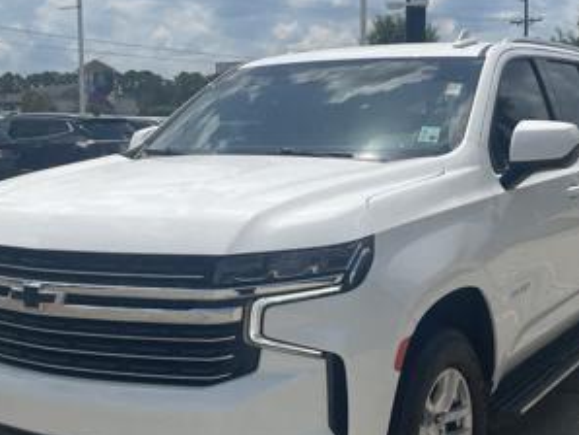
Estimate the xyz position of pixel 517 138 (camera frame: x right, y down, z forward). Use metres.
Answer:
(0.95, -0.33, 4.25)

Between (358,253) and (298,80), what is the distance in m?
2.00

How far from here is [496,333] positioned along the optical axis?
421cm

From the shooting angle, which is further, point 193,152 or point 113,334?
point 193,152

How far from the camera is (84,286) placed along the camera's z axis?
335cm

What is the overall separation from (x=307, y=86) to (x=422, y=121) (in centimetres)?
78

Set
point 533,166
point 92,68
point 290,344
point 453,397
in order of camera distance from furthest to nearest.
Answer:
point 92,68, point 533,166, point 453,397, point 290,344

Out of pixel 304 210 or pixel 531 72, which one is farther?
pixel 531 72

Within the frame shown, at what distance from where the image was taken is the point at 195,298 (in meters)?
3.19

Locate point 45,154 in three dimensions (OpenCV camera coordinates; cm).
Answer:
(-464, -120, 1956)

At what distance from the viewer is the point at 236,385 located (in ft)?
10.5

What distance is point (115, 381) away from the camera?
11.0 feet

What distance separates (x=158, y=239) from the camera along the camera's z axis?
3.29 meters

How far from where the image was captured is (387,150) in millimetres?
4347

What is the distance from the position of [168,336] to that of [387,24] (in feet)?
241

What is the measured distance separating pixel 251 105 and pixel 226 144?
37 centimetres

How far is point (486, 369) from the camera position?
4.25 metres

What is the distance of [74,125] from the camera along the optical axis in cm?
2027

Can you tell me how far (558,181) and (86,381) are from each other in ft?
8.71

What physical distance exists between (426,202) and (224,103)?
5.87 feet

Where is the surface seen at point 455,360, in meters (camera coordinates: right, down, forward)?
(0.62, 0.53, 3.79)

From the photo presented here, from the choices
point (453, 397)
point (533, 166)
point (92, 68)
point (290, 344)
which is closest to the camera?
point (290, 344)
